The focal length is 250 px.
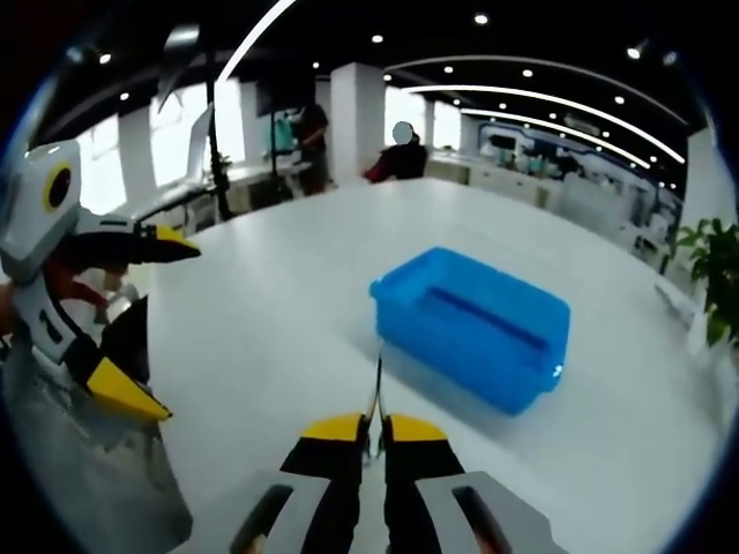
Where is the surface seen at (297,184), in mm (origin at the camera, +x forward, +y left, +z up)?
(2161, 743, 1079)

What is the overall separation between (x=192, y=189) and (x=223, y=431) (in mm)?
659

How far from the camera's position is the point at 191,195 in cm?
51.3

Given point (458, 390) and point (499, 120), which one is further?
point (499, 120)

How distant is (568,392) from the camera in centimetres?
16.5

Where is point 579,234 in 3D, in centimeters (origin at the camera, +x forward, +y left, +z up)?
(55.5, -65.4, 18.7)

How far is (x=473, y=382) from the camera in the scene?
0.566ft

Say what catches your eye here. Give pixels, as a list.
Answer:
- tweezers (378, 399)

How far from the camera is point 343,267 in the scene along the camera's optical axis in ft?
1.139

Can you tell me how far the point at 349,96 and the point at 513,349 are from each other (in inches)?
166.43

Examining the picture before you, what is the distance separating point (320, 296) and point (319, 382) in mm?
123

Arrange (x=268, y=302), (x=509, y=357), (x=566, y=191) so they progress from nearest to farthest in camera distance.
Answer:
(x=509, y=357), (x=268, y=302), (x=566, y=191)

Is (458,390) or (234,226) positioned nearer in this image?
(458,390)

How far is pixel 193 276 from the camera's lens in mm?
334

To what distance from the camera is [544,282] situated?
12.74 inches

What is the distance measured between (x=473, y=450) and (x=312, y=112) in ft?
8.545

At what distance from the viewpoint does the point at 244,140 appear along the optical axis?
314.8 centimetres

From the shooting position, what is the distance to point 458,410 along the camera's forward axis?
0.554 feet
